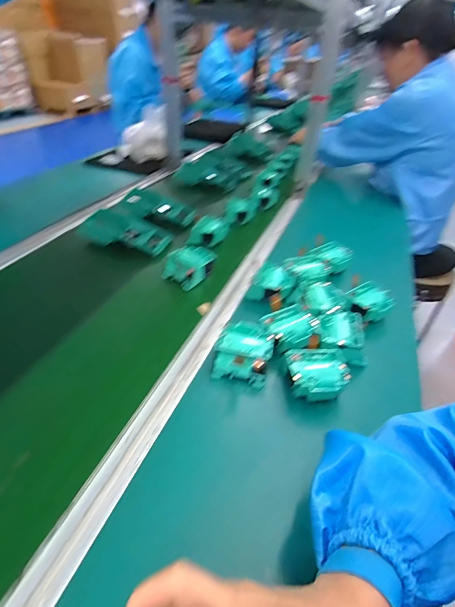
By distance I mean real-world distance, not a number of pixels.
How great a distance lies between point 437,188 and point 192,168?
0.753m

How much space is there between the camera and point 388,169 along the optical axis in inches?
42.20

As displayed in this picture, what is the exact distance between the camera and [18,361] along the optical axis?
769mm

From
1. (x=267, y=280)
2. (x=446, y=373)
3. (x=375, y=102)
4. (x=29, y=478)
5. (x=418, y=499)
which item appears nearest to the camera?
(x=418, y=499)

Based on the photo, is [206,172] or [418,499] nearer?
[418,499]

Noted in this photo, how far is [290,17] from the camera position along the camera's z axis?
86.9cm

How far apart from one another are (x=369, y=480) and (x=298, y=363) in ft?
0.683

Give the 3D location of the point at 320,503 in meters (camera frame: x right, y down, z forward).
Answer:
(0.073, 0.157, 0.265)

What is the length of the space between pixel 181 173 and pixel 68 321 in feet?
1.970

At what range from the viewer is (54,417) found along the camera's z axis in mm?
793

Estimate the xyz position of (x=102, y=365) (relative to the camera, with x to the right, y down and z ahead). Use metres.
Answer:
(-0.317, 0.157, 0.861)

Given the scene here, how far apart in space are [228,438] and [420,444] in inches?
9.39

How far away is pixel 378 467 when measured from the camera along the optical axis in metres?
0.253

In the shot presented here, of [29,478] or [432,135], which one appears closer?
[29,478]

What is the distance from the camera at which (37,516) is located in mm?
694

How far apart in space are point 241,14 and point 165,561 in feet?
4.328

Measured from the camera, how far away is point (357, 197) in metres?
1.207

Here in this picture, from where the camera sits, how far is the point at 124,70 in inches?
57.79

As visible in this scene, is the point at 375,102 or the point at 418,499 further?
the point at 375,102

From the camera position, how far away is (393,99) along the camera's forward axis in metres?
0.952

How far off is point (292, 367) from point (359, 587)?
263 mm

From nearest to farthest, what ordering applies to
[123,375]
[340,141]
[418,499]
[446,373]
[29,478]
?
[418,499] → [29,478] → [123,375] → [340,141] → [446,373]

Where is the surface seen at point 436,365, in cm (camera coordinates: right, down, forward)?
(103.0, 30.7, 167.1)
